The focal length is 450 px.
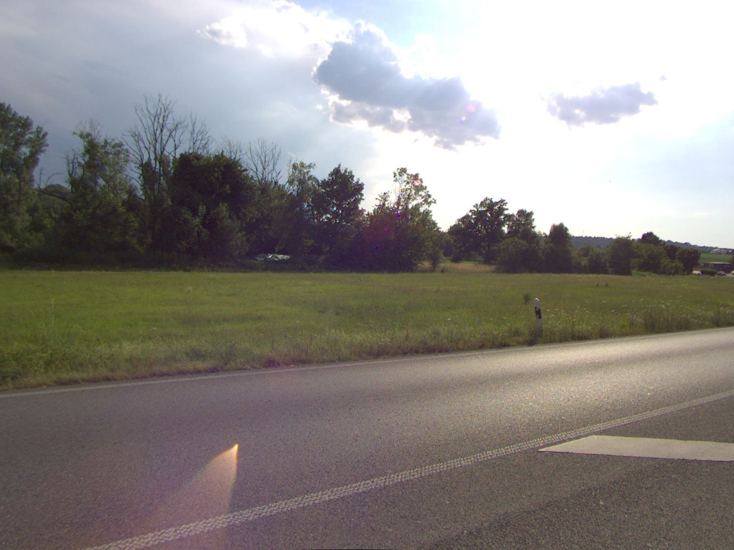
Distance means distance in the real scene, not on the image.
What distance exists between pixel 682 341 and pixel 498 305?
296 inches

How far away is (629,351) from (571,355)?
1.66m

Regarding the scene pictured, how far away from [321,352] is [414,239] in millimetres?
54588

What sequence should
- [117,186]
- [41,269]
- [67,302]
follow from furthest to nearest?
1. [117,186]
2. [41,269]
3. [67,302]

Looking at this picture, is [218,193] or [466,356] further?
[218,193]

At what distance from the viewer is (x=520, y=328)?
37.4ft

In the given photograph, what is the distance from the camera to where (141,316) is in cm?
1271

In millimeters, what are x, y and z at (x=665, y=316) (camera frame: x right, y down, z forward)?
(10218, 1351, 15836)

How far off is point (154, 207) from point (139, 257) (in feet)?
17.0

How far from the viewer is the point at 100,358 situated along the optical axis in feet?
21.8

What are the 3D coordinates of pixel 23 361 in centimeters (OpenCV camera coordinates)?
(-468, 113, 598)

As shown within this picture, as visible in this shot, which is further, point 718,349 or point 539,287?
point 539,287

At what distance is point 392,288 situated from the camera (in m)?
24.6

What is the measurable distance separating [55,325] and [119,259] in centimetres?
3093

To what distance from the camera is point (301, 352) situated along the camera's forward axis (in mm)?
7642

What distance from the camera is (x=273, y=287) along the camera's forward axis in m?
24.3

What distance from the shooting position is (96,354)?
6.64 m

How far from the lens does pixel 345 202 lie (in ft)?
194

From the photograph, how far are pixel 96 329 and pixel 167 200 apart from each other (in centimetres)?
3514

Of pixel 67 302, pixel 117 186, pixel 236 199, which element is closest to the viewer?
pixel 67 302

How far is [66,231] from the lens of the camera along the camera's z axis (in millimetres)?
35238

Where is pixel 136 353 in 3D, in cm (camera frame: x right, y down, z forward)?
(-354, 116, 682)

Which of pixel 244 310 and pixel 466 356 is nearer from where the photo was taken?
pixel 466 356
